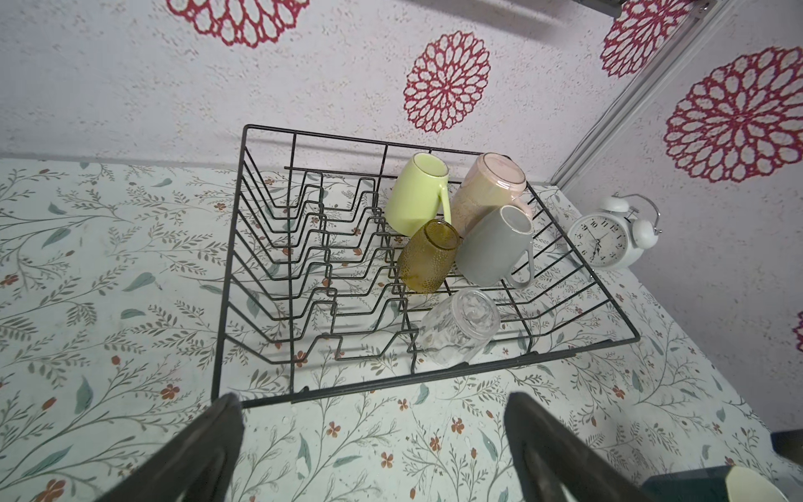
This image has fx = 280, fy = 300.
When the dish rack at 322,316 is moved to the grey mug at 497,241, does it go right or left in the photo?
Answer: Right
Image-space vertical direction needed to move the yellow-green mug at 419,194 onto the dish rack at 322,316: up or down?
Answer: Down
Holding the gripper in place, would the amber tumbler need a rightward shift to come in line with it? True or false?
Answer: False
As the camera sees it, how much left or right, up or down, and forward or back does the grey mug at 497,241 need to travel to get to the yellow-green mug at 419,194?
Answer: 107 mm to the left / 65 mm up / 17 mm forward
